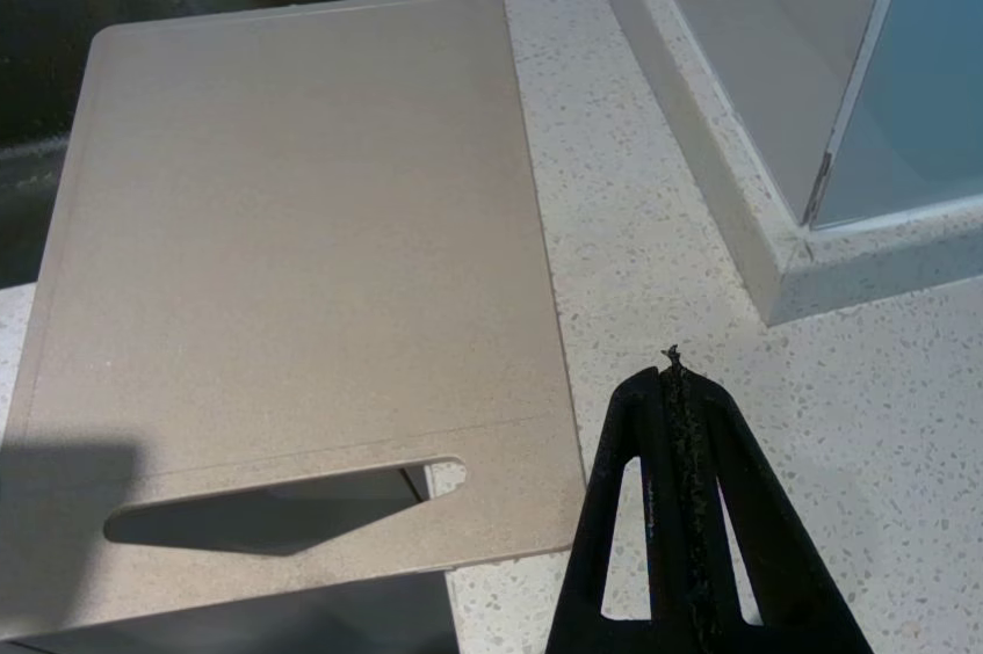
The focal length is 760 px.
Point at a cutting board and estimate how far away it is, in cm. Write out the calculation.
Position in the image: (294, 326)
Edge pixels: (25, 339), (543, 254)
Apparent size = sqrt((543 - 25)^2 + (339 - 254)^2) = 525 px
True size: about 24.4 cm
Distance from the camera = focal length * true size / apparent size = 760 * 24.4 / 525 = 35.3 cm
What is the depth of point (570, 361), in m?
0.341
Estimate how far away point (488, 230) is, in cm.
37.6
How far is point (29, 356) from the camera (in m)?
0.342
